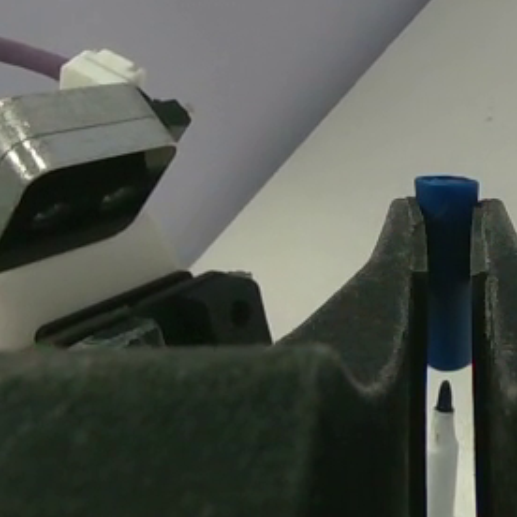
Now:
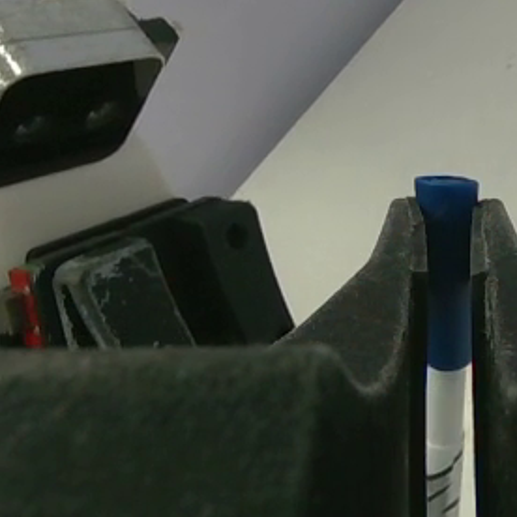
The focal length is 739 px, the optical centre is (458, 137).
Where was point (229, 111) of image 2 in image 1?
[210, 157]
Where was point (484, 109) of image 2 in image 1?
[466, 159]
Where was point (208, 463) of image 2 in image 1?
on the gripper
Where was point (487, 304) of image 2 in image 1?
on the gripper
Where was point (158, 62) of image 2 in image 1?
moved
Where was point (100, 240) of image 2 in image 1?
moved
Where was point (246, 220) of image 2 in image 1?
moved
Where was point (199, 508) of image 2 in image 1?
on the gripper
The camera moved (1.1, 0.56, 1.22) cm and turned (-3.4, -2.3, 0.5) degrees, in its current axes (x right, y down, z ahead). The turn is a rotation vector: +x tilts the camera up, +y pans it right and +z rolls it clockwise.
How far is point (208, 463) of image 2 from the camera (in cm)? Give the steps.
Same point in image 1: it moves with the camera, so can't triangulate
Depth ≈ 3.2 cm
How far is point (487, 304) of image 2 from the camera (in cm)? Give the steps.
Same point in image 1: it moves with the camera, so can't triangulate
Depth ≈ 9.2 cm
